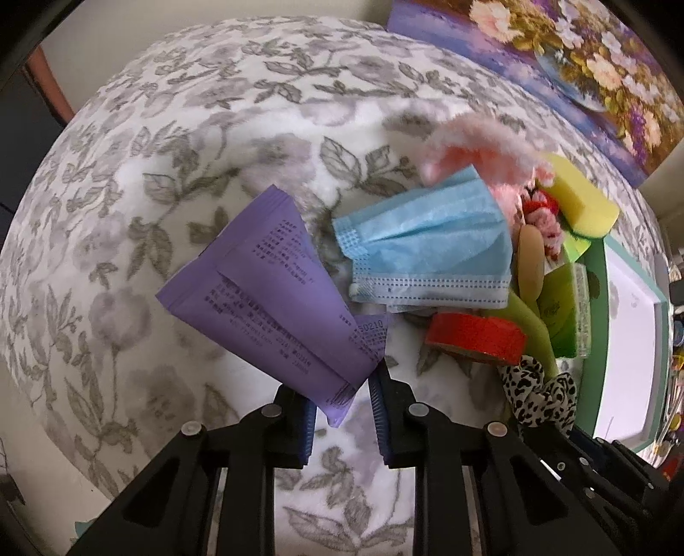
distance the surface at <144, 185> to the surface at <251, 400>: 203 mm
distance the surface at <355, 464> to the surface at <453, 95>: 338 mm
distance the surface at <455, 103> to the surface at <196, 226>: 271 mm
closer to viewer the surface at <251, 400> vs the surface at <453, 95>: the surface at <251, 400>
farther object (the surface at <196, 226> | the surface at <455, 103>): the surface at <455, 103>
